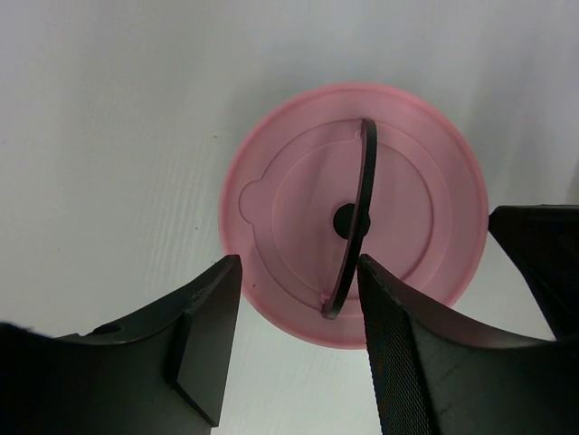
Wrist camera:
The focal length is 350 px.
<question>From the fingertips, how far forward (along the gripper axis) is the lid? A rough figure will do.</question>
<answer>4 cm.</answer>
